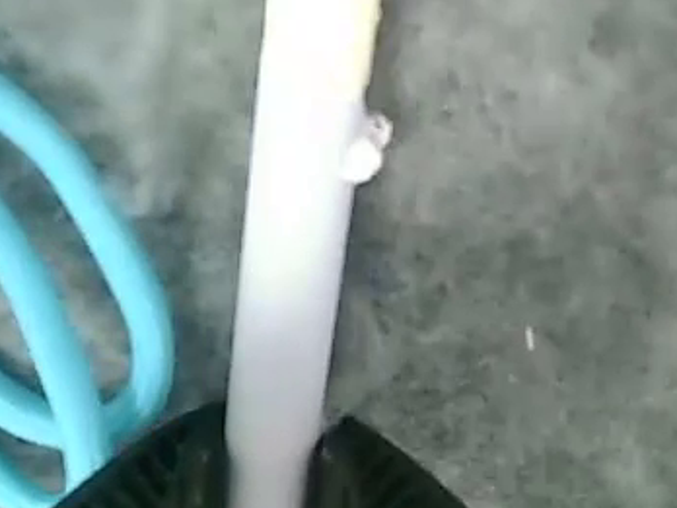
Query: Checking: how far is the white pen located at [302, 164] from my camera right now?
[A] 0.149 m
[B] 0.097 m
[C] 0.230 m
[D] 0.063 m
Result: [B] 0.097 m
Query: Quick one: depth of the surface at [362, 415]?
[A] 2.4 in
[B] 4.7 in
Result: [B] 4.7 in
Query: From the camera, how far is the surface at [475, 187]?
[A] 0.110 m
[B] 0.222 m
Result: [A] 0.110 m
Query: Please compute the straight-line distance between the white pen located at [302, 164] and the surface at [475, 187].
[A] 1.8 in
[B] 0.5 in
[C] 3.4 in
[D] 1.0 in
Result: [D] 1.0 in
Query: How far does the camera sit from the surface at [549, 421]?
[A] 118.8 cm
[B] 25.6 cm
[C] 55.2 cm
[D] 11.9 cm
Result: [D] 11.9 cm
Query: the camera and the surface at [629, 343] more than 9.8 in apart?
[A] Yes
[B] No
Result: [B] No
